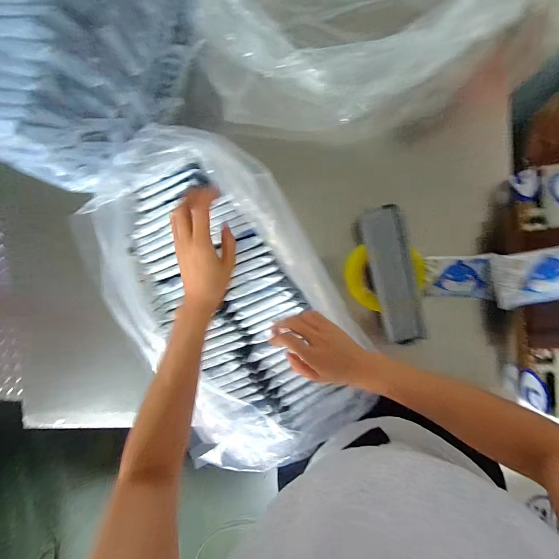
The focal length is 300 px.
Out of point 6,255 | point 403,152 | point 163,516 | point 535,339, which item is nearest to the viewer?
point 163,516

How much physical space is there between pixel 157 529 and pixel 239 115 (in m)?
0.68

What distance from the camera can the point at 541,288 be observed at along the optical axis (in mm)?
477

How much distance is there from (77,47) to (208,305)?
40.1 centimetres

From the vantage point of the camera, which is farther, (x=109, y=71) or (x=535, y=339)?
(x=535, y=339)

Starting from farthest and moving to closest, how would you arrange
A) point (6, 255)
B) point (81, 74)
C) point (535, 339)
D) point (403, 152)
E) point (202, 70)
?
1. point (6, 255)
2. point (535, 339)
3. point (403, 152)
4. point (202, 70)
5. point (81, 74)

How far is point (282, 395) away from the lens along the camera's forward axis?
1.838ft

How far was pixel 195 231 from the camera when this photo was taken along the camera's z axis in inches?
13.27

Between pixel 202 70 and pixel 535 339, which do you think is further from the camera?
pixel 535 339

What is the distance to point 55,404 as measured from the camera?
824 millimetres

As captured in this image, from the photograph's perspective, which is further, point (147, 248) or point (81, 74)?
point (147, 248)

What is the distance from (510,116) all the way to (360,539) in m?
0.69

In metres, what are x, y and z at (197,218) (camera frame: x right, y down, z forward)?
(-0.093, -0.070, 0.339)

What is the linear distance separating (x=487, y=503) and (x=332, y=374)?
0.21 meters

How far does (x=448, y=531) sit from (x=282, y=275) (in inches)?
16.01

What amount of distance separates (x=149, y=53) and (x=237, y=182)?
0.950 ft

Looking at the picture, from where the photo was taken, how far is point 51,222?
1126 mm

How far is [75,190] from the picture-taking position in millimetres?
541

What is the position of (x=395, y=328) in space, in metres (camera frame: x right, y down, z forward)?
(0.204, 0.087, 0.524)

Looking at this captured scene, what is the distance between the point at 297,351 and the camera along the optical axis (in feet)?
1.32

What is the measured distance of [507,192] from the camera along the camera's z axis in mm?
575

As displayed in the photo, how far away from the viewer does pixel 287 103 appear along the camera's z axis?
1.961 feet

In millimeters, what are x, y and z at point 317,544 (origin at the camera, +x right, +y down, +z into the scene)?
(26, 181, 204)
